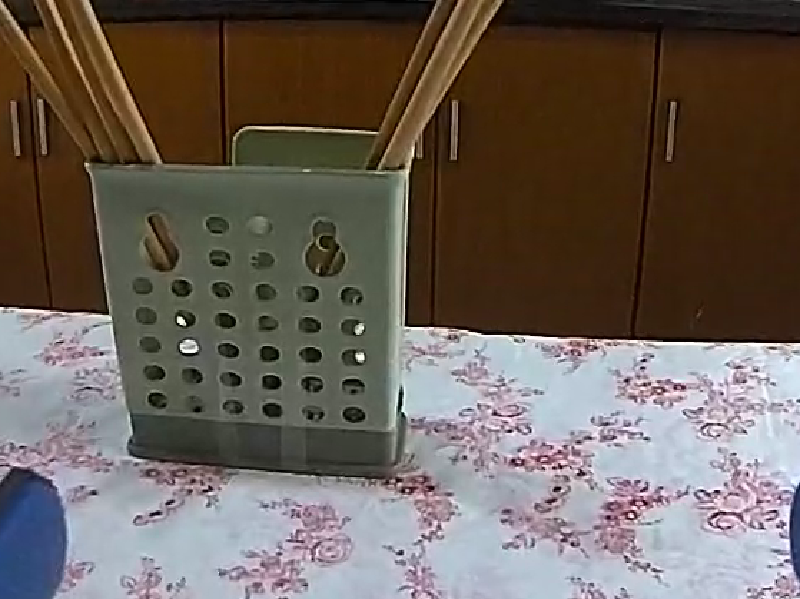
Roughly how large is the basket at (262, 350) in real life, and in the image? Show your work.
True span ≈ 15.2 cm
Edges: (248, 127), (248, 466)
Span in the image = 466 − 127 = 339 px
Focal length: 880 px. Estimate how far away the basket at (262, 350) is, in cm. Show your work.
Depth = focal length × true span ÷ span in the image = 880 × 15.2 ÷ 339 = 39.5 cm
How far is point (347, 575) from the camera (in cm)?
31.2
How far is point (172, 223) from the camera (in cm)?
33.9
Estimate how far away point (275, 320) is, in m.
0.357
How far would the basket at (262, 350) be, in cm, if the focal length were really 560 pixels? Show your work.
Depth = focal length × true span ÷ span in the image = 560 × 15.2 ÷ 339 = 25.1 cm
